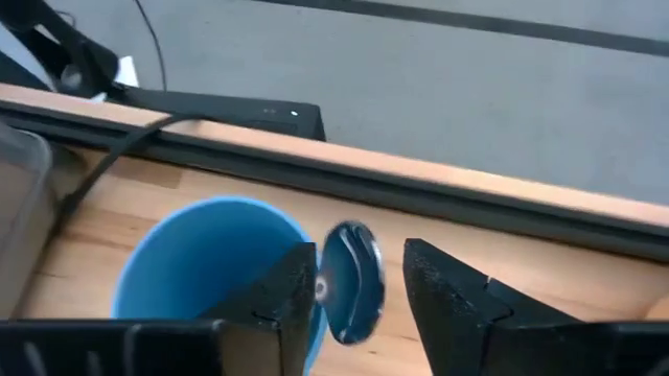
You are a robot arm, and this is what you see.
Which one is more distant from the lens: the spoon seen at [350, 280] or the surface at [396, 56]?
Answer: The surface at [396, 56] is the more distant one.
